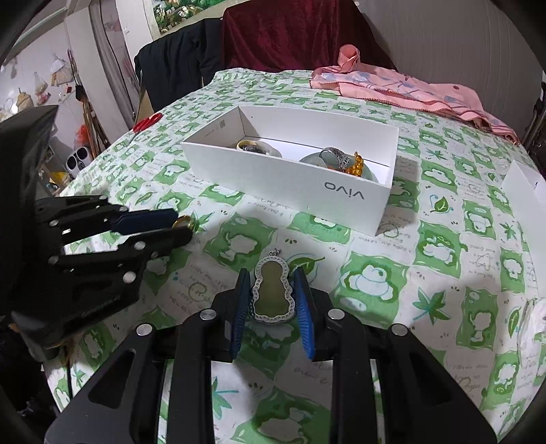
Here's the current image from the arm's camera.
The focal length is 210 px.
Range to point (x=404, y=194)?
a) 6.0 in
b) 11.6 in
a
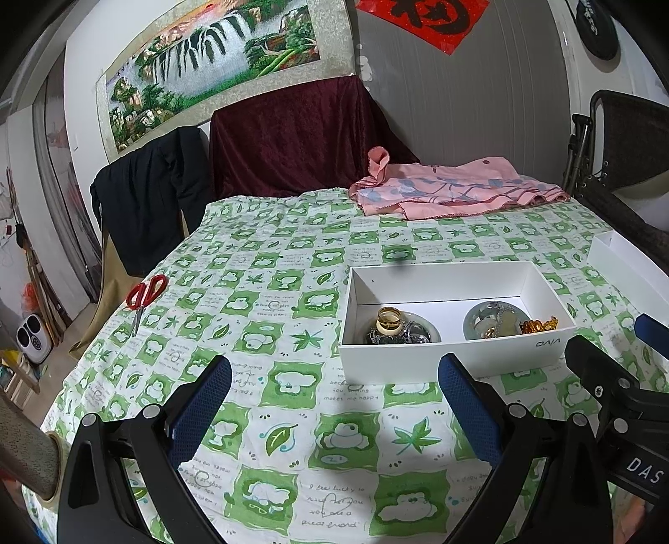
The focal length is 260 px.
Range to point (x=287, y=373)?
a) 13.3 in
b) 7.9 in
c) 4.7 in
b
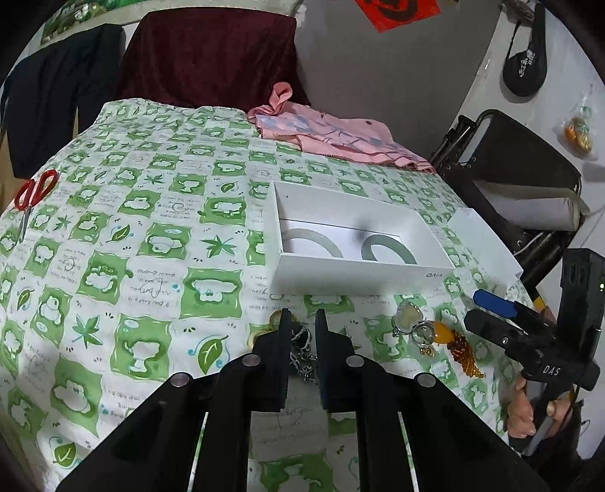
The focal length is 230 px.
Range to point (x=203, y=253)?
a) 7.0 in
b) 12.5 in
a
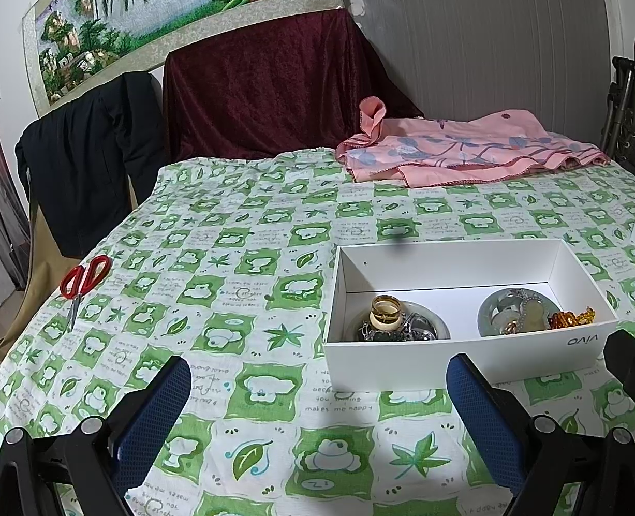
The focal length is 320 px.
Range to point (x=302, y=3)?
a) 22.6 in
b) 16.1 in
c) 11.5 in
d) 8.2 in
a
